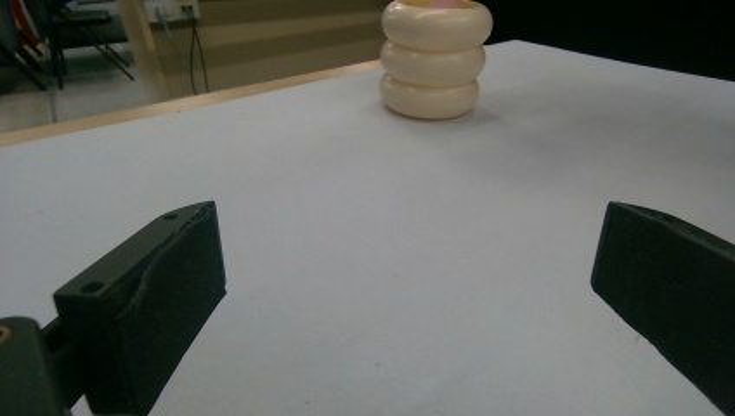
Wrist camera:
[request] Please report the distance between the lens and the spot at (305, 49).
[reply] 1.632 m
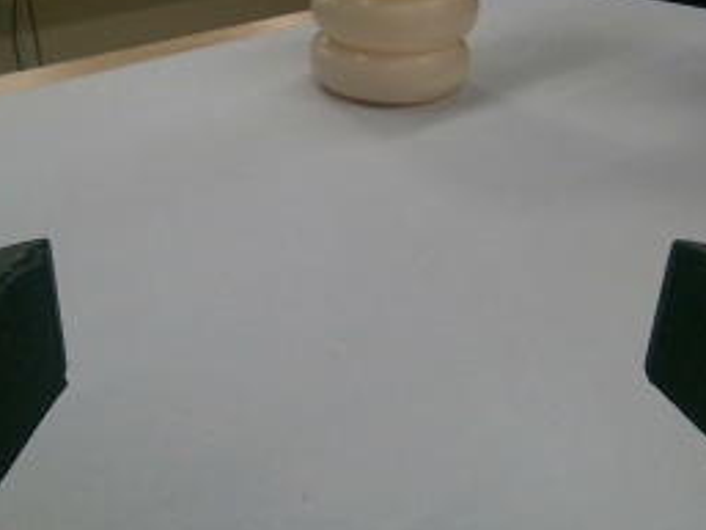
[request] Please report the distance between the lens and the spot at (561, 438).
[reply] 0.180 m
